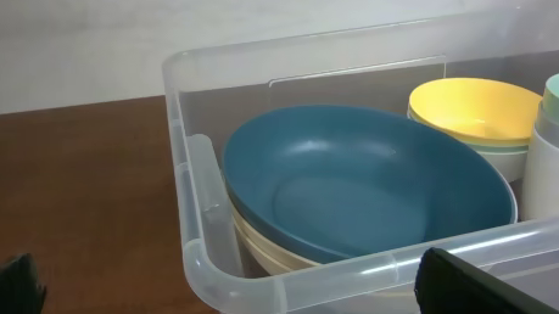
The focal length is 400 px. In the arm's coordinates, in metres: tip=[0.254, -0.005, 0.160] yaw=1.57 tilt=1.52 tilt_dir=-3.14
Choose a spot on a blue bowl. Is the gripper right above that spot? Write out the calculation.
Blue bowl: pixel (365, 186)
Where the gripper would land: below the picture
Gap right in the picture ≈ 0.104 m
Gap up in the picture ≈ 0.211 m
Picture right, in the arm's axes = (cos(yaw), sin(yaw)) = (cos(1.57), sin(1.57)) = (0.001, 1.000)
Picture up, in the arm's axes = (-sin(yaw), cos(yaw)) = (-1.000, 0.001)
Move = gap right × picture right + gap up × picture up = 0.104 × (0.001, 1.000) + 0.211 × (-1.000, 0.001) = (-0.211, 0.104) m
Goal = tip + move = (0.254, -0.005) + (-0.211, 0.104) = (0.043, 0.099) m
Length of the move = √((-0.211)² + 0.104²) = 0.235 m
Lined up (within 0.02 m)? 0.235 ≥ 0.02, so no
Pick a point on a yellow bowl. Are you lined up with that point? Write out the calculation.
Yellow bowl: pixel (475, 112)
Where the gripper would land: below the picture
Gap right in the picture ≈ 0.243 m
Gap up in the picture ≈ 0.302 m
Picture right, in the arm's axes = (cos(yaw), sin(yaw)) = (cos(1.57), sin(1.57)) = (0.001, 1.000)
Picture up, in the arm's axes = (-sin(yaw), cos(yaw)) = (-1.000, 0.001)
Move = gap right × picture right + gap up × picture up = 0.243 × (0.001, 1.000) + 0.302 × (-1.000, 0.001) = (-0.302, 0.243) m
Goal = tip + move = (0.254, -0.005) + (-0.302, 0.243) = (-0.048, 0.238) m
Length of the move = √((-0.302)² + 0.243²) = 0.388 m
Lined up (within 0.02 m)? 0.388 ≥ 0.02, so no
